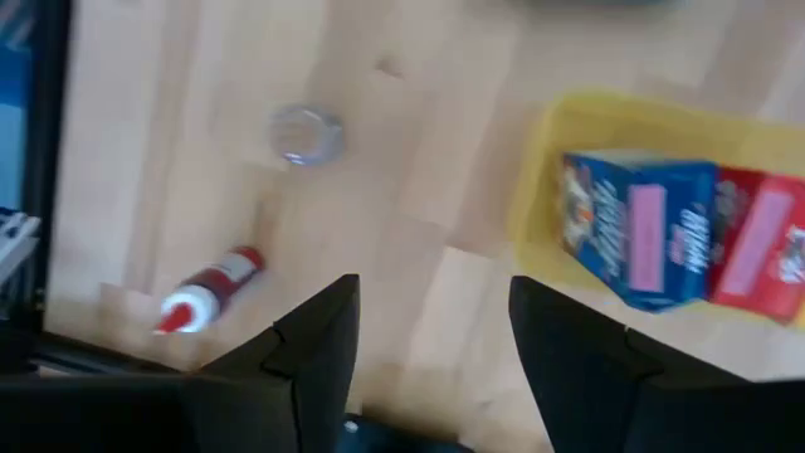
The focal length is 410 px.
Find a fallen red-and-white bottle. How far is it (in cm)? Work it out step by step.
Position in the image: (206, 290)
Edge pixels: (193, 275), (223, 311)
Apparent size = √((223 − 193)² + (311 − 275)²) = 47 px
Physical size ≈ 3.2 cm
Depth = focal length × physical size ÷ apparent size = 410 × 3.2 ÷ 47 = 27.9 cm
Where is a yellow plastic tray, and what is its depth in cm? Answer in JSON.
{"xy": [552, 150], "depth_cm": 31.7}
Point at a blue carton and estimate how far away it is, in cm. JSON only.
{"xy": [635, 227], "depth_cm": 20.2}
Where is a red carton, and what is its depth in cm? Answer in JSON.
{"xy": [761, 246], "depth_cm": 20.2}
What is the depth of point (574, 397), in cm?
7.5
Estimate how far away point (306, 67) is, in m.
0.312
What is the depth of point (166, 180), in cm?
33.9
